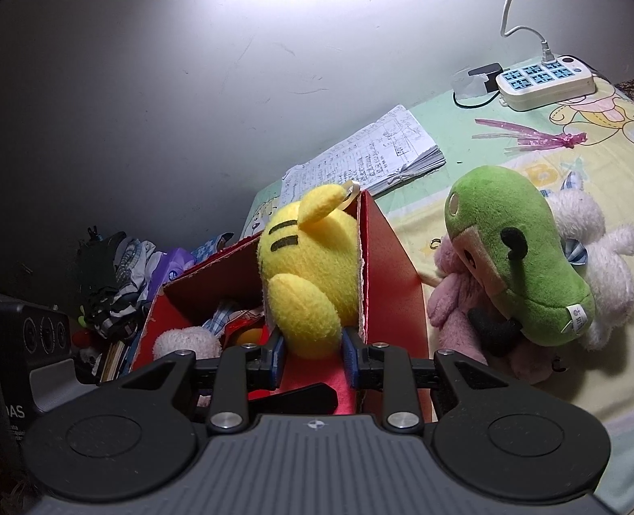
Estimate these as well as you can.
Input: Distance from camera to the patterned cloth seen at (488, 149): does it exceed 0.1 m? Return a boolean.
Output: true
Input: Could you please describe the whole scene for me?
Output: A black gripper is reaching towards a yellow plush toy at a red box, with other soft items inside the box. To the right, several plush toys lie together on a pastel surface with cartoon patterns, near some handwritten papers and a white power strip. A plain grey wall is behind, and a pile of clothes and other items sits in the darker area on the left.
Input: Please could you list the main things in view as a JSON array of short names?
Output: ["black gripper", "yellow plush toy", "red box", "green plush toy", "pink plush toy", "white plush toy", "handwritten papers", "white power strip", "pink ribbon-like item", "patterned pastel surface", "pile of clothes", "grey wall"]
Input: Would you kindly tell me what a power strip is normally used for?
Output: It is used to supply electricity to several plugged-in devices from one outlet.
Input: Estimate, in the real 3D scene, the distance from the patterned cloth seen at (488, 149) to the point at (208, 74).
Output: approx. 0.512 m
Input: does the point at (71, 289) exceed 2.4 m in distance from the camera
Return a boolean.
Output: false
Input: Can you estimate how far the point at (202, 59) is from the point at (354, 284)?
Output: approx. 0.551 m
